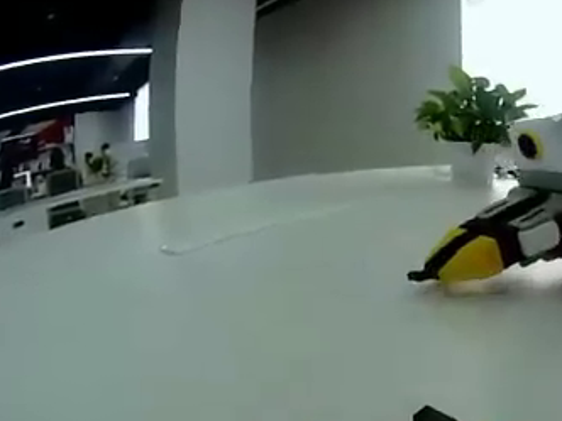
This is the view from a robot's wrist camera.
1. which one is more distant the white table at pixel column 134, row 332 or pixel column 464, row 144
Pixel column 464, row 144
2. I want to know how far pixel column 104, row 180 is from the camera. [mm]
Roughly 5114 mm
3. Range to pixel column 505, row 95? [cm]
Roughly 87.5 cm
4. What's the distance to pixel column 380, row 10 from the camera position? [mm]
Roughly 2619 mm
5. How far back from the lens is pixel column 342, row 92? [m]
Roughly 3.031 m
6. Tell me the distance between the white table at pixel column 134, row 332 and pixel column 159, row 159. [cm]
Roughly 306.7 cm
